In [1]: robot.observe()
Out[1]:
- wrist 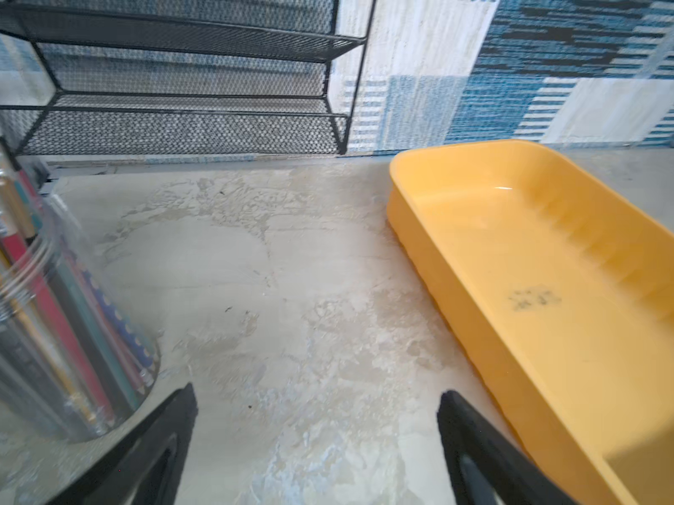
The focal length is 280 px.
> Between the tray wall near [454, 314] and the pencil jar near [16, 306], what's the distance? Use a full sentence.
The actual distance between the tray wall near [454, 314] and the pencil jar near [16, 306] is close to 279 mm.
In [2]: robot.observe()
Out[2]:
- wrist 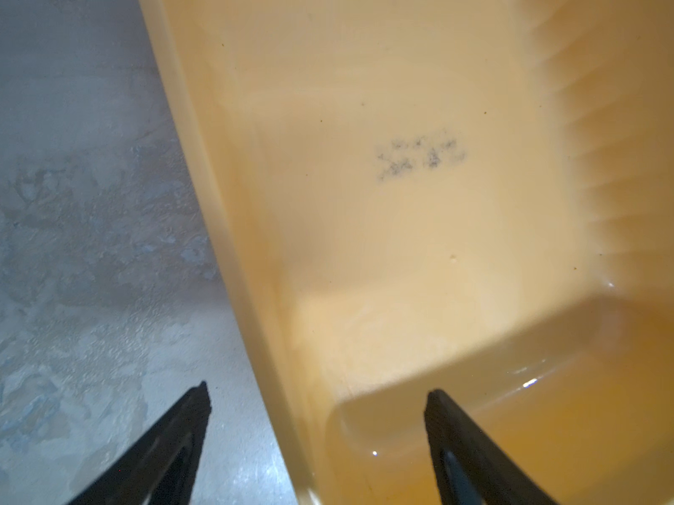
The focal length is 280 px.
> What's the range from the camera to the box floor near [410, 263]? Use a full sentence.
The photo places the box floor near [410, 263] at a depth of 177 mm.
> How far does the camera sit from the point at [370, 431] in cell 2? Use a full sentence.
The distance from the camera to the point at [370, 431] in cell 2 is 170 mm.
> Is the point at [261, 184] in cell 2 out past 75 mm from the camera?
yes
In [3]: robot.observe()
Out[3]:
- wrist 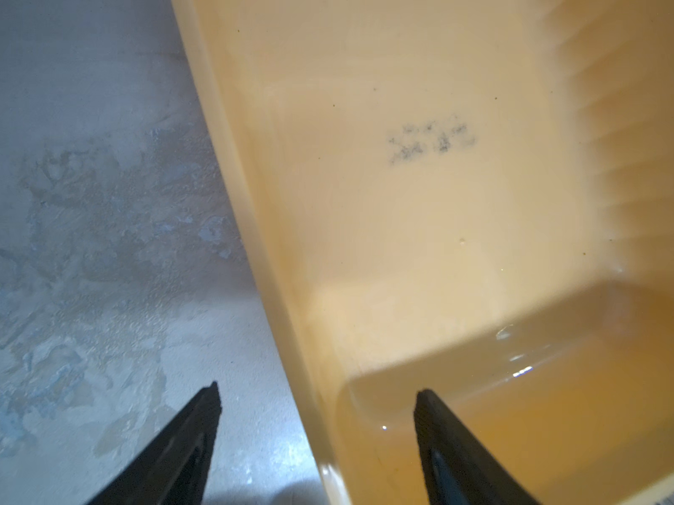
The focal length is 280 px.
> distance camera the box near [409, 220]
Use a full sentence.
The range from the camera to the box near [409, 220] is 180 mm.
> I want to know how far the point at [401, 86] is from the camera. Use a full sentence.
The point at [401, 86] has a depth from the camera of 181 mm.
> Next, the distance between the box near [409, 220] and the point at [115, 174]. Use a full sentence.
The 3D distance between the box near [409, 220] and the point at [115, 174] comes to 175 mm.
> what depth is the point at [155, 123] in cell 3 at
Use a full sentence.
The photo places the point at [155, 123] in cell 3 at a depth of 158 mm.
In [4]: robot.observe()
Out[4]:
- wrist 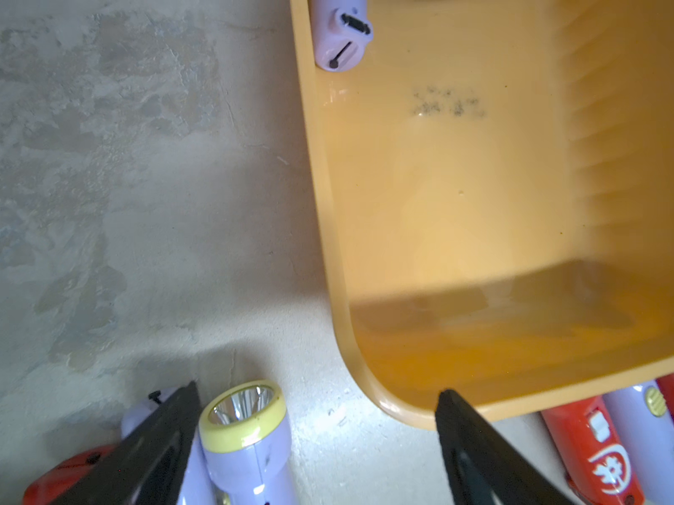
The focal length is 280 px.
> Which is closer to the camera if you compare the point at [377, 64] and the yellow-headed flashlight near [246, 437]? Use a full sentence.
Of the point at [377, 64] and the yellow-headed flashlight near [246, 437], the lower depth value goes to the yellow-headed flashlight near [246, 437].
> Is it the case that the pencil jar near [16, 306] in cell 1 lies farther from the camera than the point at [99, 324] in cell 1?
no
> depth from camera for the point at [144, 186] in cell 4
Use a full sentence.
The camera sees the point at [144, 186] in cell 4 at a depth of 167 mm.
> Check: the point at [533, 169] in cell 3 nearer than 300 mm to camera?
yes
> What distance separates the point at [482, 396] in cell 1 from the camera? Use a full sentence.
From the lens, the point at [482, 396] in cell 1 is about 243 mm away.
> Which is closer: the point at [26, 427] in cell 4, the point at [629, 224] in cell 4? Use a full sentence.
Between the point at [26, 427] in cell 4 and the point at [629, 224] in cell 4, the one that comes first in depth is the point at [26, 427] in cell 4.
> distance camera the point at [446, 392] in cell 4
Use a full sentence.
The range from the camera to the point at [446, 392] in cell 4 is 93 mm.
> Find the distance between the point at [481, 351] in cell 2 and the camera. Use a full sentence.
The z-distance from the camera to the point at [481, 351] in cell 2 is 185 mm.
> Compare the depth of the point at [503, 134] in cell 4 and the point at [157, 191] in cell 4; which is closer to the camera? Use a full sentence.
Out of the point at [503, 134] in cell 4 and the point at [157, 191] in cell 4, closest to the camera is the point at [157, 191] in cell 4.
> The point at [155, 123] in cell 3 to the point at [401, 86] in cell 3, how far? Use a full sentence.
Measured point to point, the point at [155, 123] in cell 3 and the point at [401, 86] in cell 3 are 151 mm apart.
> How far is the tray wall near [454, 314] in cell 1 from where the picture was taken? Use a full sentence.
The range from the camera to the tray wall near [454, 314] in cell 1 is 255 mm.
